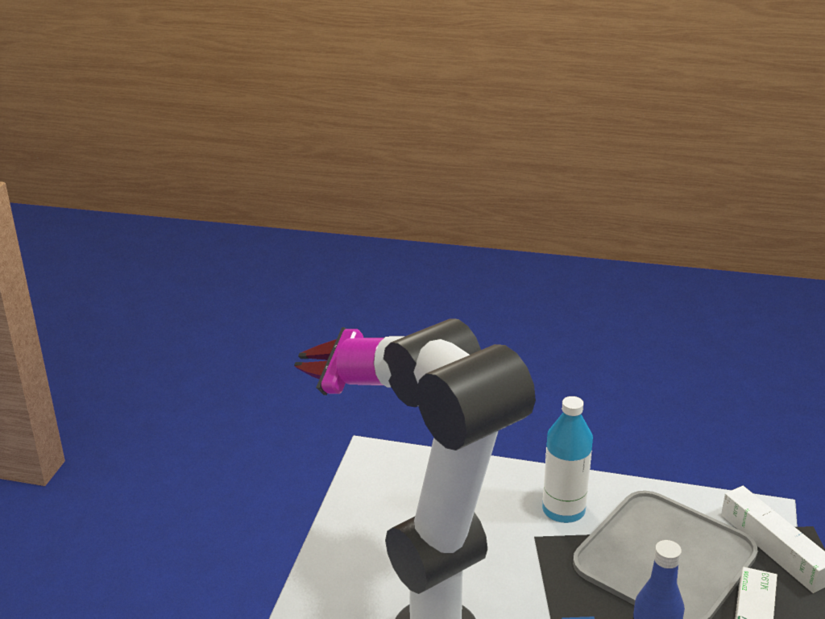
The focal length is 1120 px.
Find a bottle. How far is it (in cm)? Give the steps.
Location: (567, 464)
Edge pixels: (545, 458), (589, 461)
Apparent span = sqrt((589 - 545)**2 + (461 - 458)**2) = 44 px
True span ~ 6.5 cm
Distance from the camera = focal length * true span / apparent span = 1120 * 6.5 / 44 = 165.5 cm
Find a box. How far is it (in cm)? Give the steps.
Location: (776, 537)
Edge pixels: (765, 551), (789, 523)
Apparent span = sqrt((789 - 765)**2 + (551 - 523)**2) = 37 px
True span ~ 5.4 cm
Distance from the camera = focal length * true span / apparent span = 1120 * 5.4 / 37 = 163.5 cm
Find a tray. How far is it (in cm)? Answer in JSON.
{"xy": [636, 538], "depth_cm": 167.6}
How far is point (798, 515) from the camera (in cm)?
285.5
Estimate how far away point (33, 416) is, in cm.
286.4
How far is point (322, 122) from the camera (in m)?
3.968
